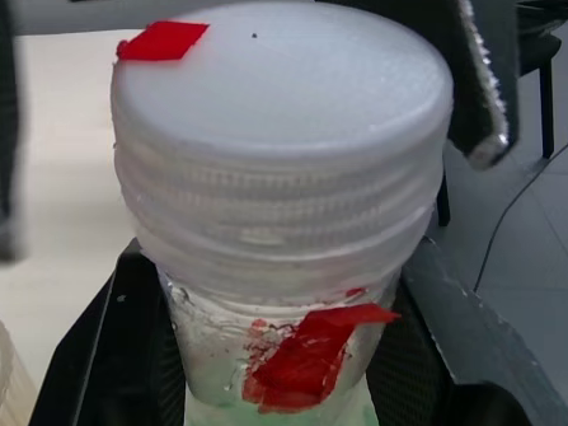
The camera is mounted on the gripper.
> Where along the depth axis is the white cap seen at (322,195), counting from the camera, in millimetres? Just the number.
49
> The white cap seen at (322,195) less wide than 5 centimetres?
yes
